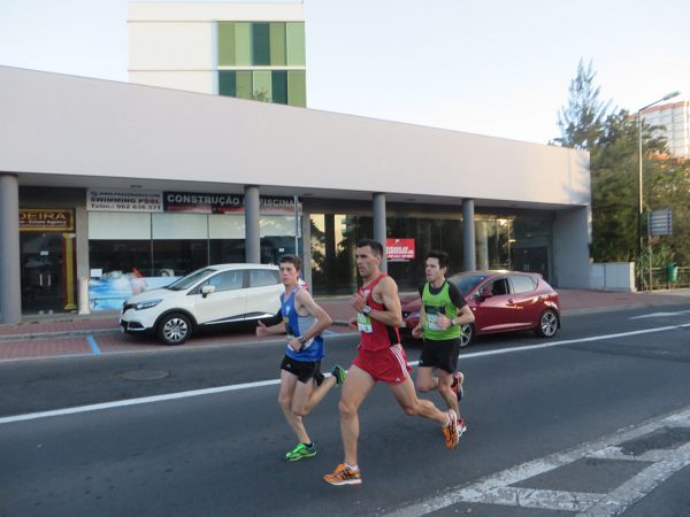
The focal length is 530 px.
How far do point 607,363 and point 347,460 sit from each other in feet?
21.0

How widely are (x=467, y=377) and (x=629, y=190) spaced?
23.5m

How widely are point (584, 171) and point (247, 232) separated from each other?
58.7 ft

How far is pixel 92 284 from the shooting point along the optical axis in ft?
54.0

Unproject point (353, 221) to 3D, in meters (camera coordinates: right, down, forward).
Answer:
(0.36, -1.54, 21.73)

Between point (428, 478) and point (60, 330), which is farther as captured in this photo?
point (60, 330)

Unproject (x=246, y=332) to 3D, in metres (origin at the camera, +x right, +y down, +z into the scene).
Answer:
(-2.38, 1.80, 12.74)

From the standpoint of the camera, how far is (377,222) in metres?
19.3

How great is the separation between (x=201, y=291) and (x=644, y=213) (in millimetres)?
23581

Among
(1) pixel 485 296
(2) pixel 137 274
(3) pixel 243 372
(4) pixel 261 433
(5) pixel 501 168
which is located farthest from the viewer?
(5) pixel 501 168

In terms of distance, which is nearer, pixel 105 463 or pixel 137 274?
pixel 105 463

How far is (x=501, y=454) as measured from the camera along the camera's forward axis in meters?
4.61

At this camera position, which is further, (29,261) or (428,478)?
(29,261)

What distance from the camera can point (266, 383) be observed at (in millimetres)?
7430

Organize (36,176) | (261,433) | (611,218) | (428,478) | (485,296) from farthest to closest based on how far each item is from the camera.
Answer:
(611,218)
(36,176)
(485,296)
(261,433)
(428,478)

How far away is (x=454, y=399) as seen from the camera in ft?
17.1

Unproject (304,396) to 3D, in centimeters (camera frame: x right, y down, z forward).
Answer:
(-34, 114, 433)

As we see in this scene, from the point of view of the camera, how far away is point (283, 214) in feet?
64.4

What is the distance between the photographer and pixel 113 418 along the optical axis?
5750 millimetres

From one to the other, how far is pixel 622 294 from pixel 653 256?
5.63 m

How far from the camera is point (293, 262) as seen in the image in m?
4.60

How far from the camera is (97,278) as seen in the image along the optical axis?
1655cm

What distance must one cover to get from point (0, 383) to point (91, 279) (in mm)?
9579
